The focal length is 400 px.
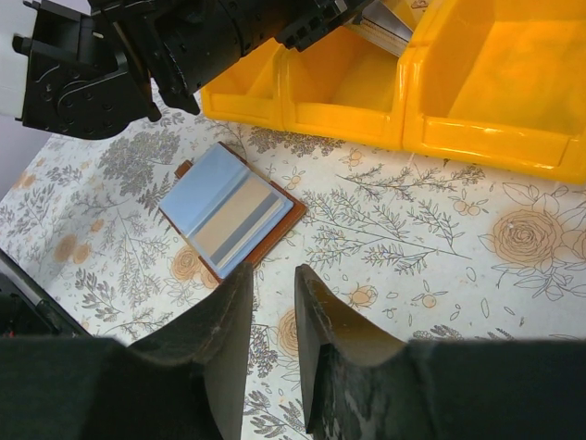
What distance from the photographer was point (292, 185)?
1.262 ft

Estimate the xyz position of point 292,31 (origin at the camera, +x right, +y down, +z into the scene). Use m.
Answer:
(-0.001, -0.145, 0.309)

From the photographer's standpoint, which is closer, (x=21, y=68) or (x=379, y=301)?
(x=21, y=68)

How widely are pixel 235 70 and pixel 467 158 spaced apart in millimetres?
291

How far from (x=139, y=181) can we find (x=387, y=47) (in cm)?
32.7

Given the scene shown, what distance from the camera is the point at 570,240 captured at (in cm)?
26.2

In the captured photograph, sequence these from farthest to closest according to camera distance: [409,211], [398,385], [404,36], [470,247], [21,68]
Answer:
[404,36], [409,211], [470,247], [21,68], [398,385]

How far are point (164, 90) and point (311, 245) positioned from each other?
168 mm

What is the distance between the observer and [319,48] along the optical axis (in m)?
0.38

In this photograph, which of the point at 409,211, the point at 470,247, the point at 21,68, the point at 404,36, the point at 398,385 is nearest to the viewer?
the point at 398,385

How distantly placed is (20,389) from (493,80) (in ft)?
1.27

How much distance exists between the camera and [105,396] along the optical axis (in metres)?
0.03

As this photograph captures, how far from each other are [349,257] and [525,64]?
0.709ft

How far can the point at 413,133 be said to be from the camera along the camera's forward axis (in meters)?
0.30

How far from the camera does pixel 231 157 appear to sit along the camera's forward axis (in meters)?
0.42

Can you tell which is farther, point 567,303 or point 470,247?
point 470,247

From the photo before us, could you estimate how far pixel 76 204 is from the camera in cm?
53.8

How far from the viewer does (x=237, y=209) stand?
38.5cm

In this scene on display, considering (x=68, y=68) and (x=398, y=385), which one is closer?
(x=398, y=385)

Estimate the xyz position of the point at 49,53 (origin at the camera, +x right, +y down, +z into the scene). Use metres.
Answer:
(-0.142, -0.097, 0.225)

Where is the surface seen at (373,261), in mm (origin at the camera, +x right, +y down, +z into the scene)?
(62, 32, 312)

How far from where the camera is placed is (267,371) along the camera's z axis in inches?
11.99

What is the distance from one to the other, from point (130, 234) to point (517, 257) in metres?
0.38
